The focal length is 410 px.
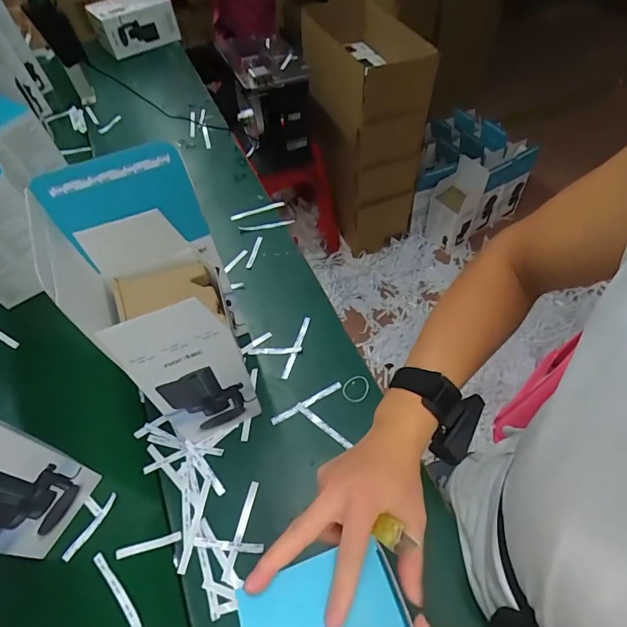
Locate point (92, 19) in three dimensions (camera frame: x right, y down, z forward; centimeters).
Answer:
(-70.3, -93.9, 135.1)

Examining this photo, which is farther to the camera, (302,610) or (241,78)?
(241,78)

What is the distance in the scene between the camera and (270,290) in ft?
2.580

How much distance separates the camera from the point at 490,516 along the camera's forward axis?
0.415m

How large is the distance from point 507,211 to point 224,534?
1.679 m

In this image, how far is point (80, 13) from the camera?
1.346m

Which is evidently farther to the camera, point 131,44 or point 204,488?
point 131,44

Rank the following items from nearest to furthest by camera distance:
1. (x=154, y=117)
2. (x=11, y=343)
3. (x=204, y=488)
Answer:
1. (x=204, y=488)
2. (x=11, y=343)
3. (x=154, y=117)

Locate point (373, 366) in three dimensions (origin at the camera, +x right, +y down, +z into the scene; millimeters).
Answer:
(216, 191, 1460)

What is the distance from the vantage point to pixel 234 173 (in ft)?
3.238

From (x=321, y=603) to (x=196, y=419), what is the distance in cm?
31.2

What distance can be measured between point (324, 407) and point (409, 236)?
1.267 metres

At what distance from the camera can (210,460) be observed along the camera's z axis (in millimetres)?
596

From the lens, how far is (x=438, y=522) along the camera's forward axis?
550 mm

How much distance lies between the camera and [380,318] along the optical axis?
1.559m

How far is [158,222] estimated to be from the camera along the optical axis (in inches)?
19.05

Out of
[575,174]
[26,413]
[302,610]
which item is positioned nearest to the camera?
[302,610]

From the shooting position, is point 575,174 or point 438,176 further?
point 575,174

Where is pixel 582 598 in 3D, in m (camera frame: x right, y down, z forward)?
(0.183, 0.193, 0.271)

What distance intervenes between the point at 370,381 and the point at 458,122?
1438 mm

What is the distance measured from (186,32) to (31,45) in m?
0.843

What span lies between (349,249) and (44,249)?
1444 millimetres

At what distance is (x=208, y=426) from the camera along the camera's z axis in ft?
1.951
